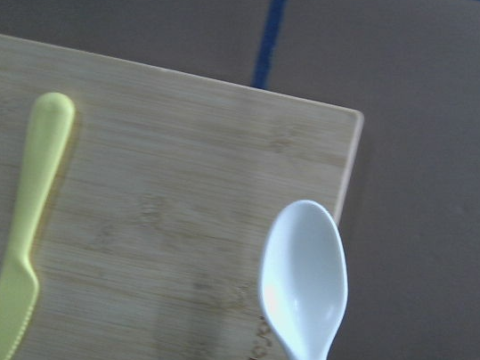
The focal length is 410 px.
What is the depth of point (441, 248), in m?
0.27
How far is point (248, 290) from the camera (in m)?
0.25
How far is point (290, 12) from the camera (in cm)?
27.2
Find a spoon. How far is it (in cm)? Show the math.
Location: (303, 282)
Edge pixels: (259, 296), (346, 296)
Size in the image = 346 - 259 = 87 px
True size ~ 3.3 cm
Depth = focal length * true size / size in the image = 410 * 3.3 / 87 = 15.6 cm
